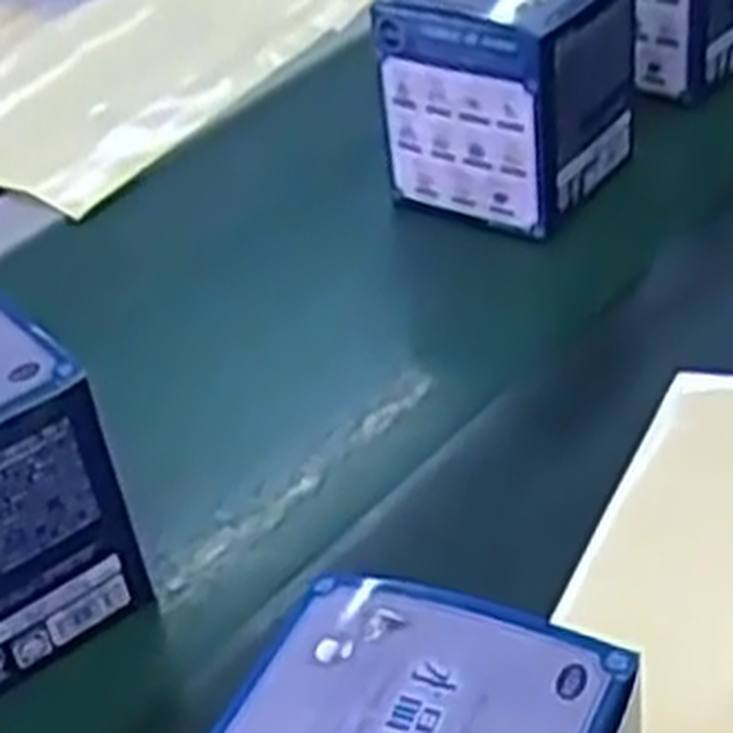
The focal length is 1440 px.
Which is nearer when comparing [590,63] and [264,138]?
[590,63]

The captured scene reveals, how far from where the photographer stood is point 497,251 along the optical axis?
2.045ft

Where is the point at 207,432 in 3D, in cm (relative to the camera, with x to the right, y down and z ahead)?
(-7.5, 3.1, 68.0)

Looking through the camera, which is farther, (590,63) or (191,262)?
(191,262)

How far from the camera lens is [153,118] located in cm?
70.2

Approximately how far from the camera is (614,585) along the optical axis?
421 mm

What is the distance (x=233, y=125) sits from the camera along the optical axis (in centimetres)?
66.8

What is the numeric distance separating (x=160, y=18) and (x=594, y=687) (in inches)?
23.19

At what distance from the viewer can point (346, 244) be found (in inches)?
25.97

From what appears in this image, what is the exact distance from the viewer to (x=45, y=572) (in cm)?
43.1

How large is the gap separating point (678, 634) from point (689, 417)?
89 millimetres

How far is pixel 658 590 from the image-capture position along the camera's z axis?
16.52 inches

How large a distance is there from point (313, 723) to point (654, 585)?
159 millimetres

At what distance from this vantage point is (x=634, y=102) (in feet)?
2.180

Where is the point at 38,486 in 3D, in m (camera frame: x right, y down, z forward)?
(-0.094, 0.035, 0.417)

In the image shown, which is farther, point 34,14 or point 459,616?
point 34,14

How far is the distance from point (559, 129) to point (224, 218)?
6.54 inches

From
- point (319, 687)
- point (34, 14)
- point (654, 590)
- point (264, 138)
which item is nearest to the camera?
point (319, 687)

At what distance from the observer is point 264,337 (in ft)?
2.197

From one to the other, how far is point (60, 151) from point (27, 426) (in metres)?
0.304

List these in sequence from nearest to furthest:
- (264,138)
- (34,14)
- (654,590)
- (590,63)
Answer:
(654,590) → (590,63) → (264,138) → (34,14)

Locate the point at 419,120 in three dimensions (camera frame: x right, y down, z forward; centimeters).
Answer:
(2.2, -10.2, 61.5)

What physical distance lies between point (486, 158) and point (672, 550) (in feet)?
0.743
